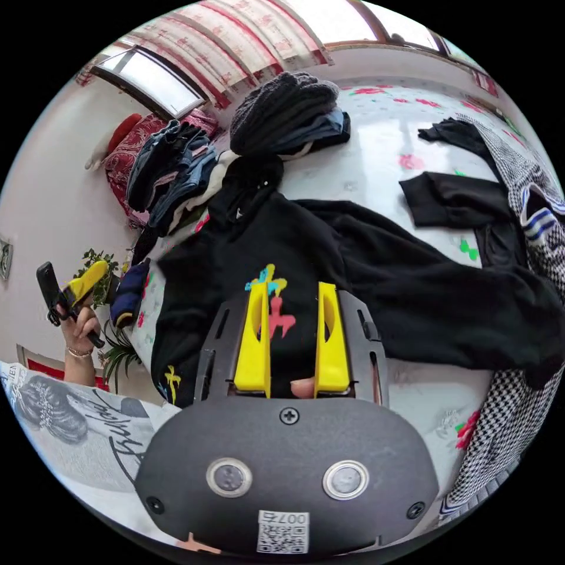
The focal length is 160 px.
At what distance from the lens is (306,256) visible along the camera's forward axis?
261 millimetres

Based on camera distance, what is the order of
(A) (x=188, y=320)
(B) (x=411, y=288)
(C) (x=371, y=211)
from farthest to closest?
1. (A) (x=188, y=320)
2. (C) (x=371, y=211)
3. (B) (x=411, y=288)

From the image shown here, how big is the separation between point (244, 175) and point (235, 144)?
122mm

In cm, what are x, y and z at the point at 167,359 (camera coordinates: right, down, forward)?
(-30.5, 19.0, 35.2)

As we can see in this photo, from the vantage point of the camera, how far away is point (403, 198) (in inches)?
9.16

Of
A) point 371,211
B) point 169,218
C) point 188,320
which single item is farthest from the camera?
point 169,218

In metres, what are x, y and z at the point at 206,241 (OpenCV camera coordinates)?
(-0.210, -0.128, 0.417)

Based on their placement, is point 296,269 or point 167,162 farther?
point 167,162

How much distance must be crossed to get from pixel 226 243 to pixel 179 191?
33.2 cm

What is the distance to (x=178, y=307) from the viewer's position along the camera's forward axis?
36.5 centimetres

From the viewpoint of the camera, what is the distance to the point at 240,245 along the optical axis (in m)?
0.358

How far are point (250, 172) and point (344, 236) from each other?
0.344 meters

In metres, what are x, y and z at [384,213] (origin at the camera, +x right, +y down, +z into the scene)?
(0.180, -0.130, 0.242)

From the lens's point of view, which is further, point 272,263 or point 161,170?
point 161,170

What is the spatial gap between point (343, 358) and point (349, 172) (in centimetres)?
39.9

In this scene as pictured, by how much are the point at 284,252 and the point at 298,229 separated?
0.154 feet

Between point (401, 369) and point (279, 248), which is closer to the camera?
point (401, 369)

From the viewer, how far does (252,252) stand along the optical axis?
13.02 inches

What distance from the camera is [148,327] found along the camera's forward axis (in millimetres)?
522

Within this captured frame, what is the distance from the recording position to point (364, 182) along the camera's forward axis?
11.01 inches

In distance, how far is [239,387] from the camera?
0.194 feet

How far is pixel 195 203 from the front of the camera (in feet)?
1.717

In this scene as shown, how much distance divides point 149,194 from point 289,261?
2.106 ft
